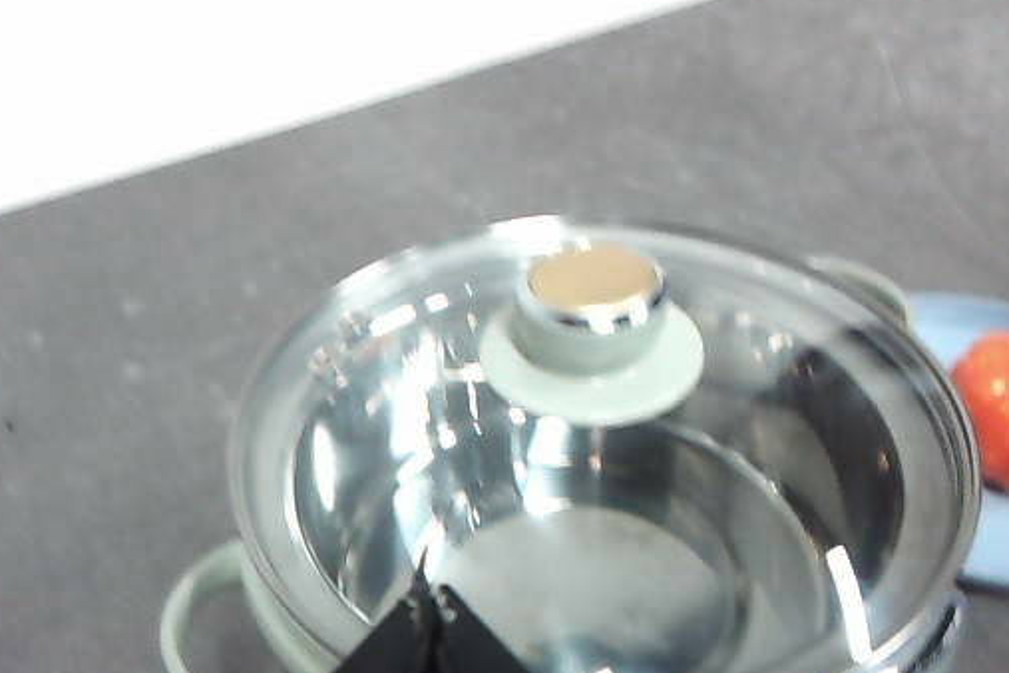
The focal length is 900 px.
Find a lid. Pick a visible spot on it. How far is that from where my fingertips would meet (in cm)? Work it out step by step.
Where the fingertips would meet: at (430, 615), depth ≈ 13.3 cm
Lid: at (625, 540), depth ≈ 40.1 cm
Ahead = object depth − fingertip depth = 40.1 − 13.3 = 26.8 cm
Right of the fingertips ≈ 8.6 cm
Down from the fingertips ≈ 2.1 cm
Distance = √(ahead² + right² + down²) = √(26.8² + 8.6² + 2.1²) = 28.2 cm
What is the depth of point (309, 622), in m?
0.261
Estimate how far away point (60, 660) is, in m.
0.426
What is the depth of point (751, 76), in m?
0.775
